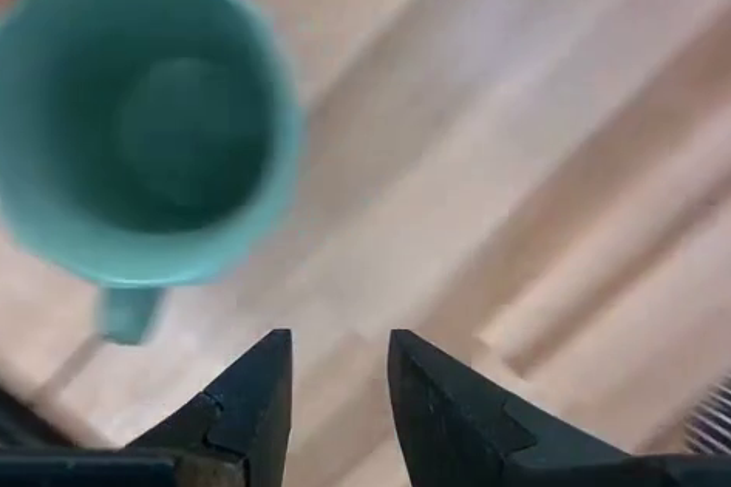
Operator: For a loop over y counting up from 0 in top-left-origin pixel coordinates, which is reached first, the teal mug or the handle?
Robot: the teal mug
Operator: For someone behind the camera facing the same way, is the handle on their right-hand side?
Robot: no
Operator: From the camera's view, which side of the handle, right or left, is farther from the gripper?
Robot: left
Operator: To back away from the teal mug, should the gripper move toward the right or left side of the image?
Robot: right
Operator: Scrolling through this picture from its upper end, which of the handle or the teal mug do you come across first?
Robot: the teal mug
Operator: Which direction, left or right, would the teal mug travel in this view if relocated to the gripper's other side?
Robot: right
